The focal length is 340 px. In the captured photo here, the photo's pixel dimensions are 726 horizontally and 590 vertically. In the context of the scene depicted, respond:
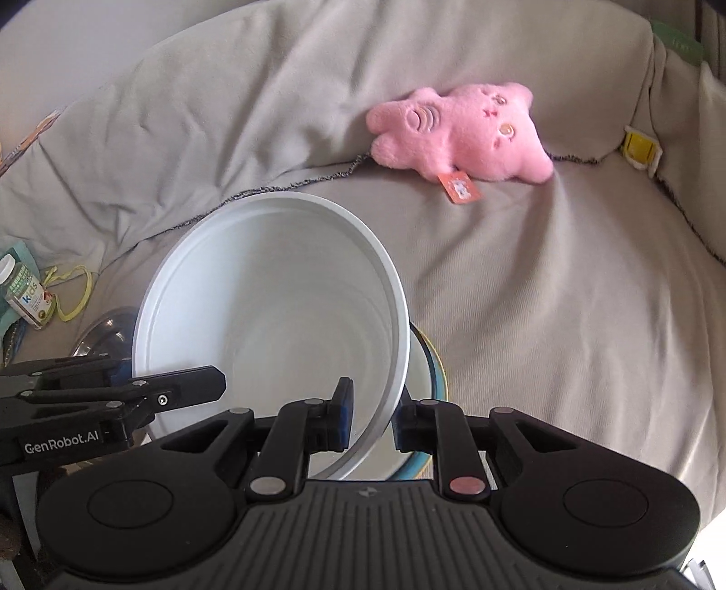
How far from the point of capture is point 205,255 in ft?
0.511

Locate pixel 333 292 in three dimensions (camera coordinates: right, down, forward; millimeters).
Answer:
(-17, -7, 165)

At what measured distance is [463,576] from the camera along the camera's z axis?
3.6 cm

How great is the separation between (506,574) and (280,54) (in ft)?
1.586

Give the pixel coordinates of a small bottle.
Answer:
(22, 290)

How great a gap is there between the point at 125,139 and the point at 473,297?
53.2 centimetres

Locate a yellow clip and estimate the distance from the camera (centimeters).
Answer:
[639, 145], 38.8 centimeters

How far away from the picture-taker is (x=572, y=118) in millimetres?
410

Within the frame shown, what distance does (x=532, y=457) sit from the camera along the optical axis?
6.4 centimetres

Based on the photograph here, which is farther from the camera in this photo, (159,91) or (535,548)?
(159,91)

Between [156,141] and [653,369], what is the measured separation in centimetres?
68.2

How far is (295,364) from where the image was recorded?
17.6cm

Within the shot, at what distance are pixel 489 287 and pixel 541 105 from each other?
335 mm

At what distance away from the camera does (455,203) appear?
372 mm

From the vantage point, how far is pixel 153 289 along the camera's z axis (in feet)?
0.468

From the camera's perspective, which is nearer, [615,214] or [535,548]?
[535,548]

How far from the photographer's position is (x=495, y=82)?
38.5 centimetres

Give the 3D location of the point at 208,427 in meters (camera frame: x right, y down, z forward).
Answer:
(-0.041, 0.031, 0.076)

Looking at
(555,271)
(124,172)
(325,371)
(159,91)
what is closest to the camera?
(325,371)

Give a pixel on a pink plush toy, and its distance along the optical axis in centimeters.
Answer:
(462, 131), 36.0 centimeters

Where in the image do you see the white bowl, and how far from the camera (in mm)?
(272, 295), 176 mm
